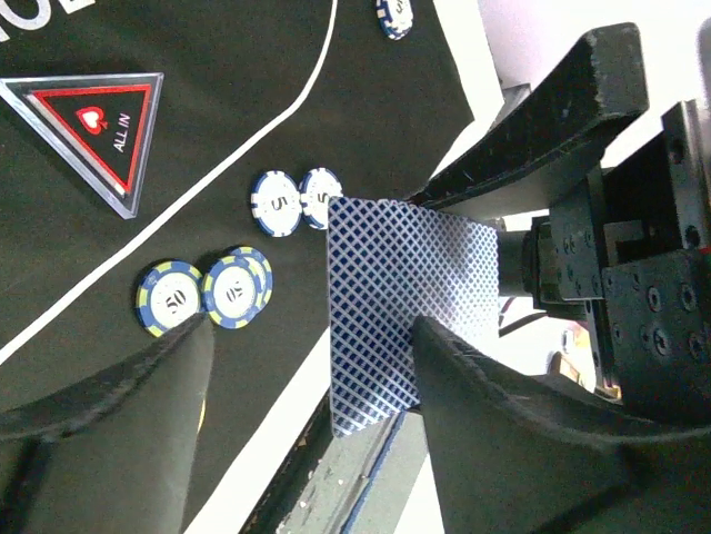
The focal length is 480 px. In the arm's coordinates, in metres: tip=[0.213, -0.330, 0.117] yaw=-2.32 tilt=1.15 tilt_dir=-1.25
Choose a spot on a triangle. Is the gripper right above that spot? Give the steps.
Triangle: at (88, 111)
Where the gripper would land: (307, 324)
Offset right in the picture ≈ -0.027 m
Offset up in the picture ≈ 0.087 m
Picture right, in the arm's axes = (cos(yaw), sin(yaw)) = (cos(-2.32), sin(-2.32)) = (-0.681, -0.732)
Picture up, in the arm's axes = (-sin(yaw), cos(yaw)) = (0.732, -0.681)
Move = offset right * picture right + offset up * picture up = -0.027 * (-0.681, -0.732) + 0.087 * (0.732, -0.681) = (0.082, -0.039) m
New position = tip + move = (0.213, -0.330) + (0.082, -0.039) = (0.295, -0.369) m
Length of the move = sqrt(0.082^2 + (-0.039)^2) = 0.091 m
Lined up (within 0.02 m)? 0.091 >= 0.02, so no
